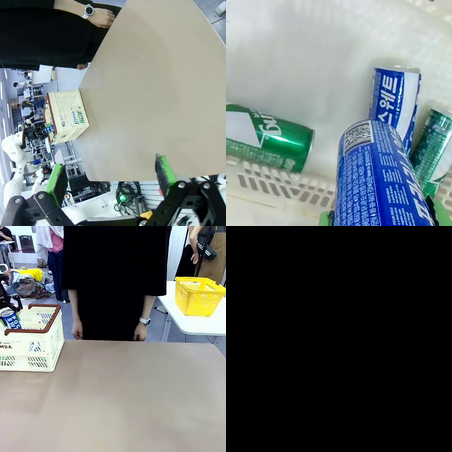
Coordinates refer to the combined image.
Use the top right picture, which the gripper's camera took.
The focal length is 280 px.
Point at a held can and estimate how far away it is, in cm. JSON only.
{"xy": [384, 197], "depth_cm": 12.8}
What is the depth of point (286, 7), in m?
0.266
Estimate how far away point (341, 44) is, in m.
0.296
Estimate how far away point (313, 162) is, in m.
0.335
